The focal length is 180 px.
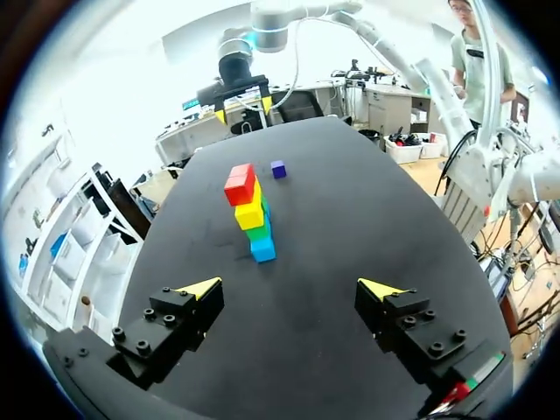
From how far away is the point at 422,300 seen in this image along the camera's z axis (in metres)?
0.061

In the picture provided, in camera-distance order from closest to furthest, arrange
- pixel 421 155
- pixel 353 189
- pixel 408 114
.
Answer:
pixel 353 189, pixel 408 114, pixel 421 155

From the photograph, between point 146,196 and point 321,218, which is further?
point 146,196

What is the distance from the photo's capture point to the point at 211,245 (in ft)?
1.062

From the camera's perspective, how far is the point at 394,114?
1.546 metres

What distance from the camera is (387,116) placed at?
157.5cm

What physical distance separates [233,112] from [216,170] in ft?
8.793

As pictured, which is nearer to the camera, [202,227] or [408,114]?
[202,227]

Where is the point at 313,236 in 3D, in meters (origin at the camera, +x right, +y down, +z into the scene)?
(0.041, 0.037, 0.296)

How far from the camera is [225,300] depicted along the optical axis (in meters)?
0.240

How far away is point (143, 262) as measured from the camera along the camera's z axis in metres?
0.321

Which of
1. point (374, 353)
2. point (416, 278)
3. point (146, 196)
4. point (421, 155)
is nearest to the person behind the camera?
point (374, 353)

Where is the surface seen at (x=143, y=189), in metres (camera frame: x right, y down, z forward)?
(-1.096, -0.187, 1.076)

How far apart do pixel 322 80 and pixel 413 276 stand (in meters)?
2.914

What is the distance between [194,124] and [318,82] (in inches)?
75.08

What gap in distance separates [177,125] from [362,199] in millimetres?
2985

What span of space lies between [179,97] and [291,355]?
3.806 metres

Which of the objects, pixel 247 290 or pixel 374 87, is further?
pixel 374 87

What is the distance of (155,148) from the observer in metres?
2.332

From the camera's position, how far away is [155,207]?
1372mm

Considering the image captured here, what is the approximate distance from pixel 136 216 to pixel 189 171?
1577mm

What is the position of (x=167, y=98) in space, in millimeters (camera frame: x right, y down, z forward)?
(-2236, -2141, 2360)

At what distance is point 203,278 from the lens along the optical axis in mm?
273
